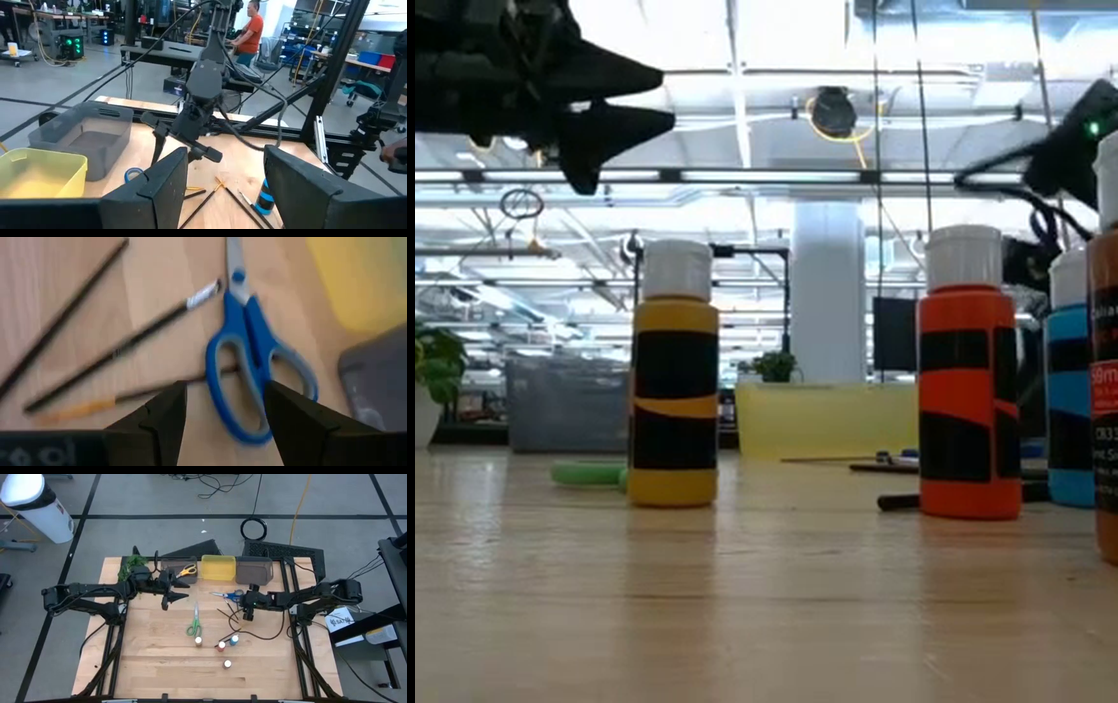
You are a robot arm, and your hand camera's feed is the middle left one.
Depth ordering question: pixel 56,424 in front of the blue scissors at 254,377 relative to the camera?
Answer: yes
dist the blue scissors at 254,377 to pixel 56,424? In centimeters, please.
Answer: 11.5 centimeters
Determine the distance from pixel 380,341 to pixel 359,289. In centimeters, please.
Answer: 11.3 centimeters
is pixel 221,284 nearer to camera compared to pixel 348,327
Answer: yes
